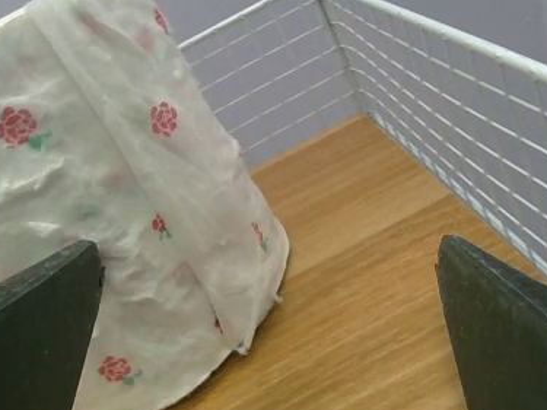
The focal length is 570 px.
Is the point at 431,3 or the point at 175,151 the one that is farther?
the point at 431,3

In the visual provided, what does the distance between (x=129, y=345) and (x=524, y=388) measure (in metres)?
0.134

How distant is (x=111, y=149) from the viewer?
0.175 meters

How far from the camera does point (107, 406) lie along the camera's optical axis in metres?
0.194

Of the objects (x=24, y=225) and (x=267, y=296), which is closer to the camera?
(x=24, y=225)

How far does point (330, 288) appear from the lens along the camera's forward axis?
7.94 inches

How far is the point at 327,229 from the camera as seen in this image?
0.756ft

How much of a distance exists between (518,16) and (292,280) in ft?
1.168

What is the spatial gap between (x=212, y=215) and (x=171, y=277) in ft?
0.081

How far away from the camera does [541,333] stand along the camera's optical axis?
0.087m

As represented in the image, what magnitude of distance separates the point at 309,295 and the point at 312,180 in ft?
0.253

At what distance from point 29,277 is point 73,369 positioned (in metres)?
0.028

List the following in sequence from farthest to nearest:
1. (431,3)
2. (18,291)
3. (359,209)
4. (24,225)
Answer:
(431,3)
(359,209)
(24,225)
(18,291)

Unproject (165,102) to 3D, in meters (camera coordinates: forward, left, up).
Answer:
(0.185, 0.035, 0.033)

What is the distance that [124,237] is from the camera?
181 mm

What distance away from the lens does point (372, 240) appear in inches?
8.36

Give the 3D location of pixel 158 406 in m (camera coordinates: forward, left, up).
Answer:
(0.192, 0.038, -0.066)

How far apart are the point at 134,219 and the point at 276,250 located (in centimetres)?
5.9

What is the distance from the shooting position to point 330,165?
272 mm

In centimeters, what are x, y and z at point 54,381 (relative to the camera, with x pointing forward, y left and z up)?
(12.2, 4.6, -3.7)

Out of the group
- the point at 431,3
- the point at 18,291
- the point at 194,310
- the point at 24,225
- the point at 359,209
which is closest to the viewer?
the point at 18,291

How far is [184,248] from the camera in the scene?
0.191m

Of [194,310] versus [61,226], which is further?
[194,310]
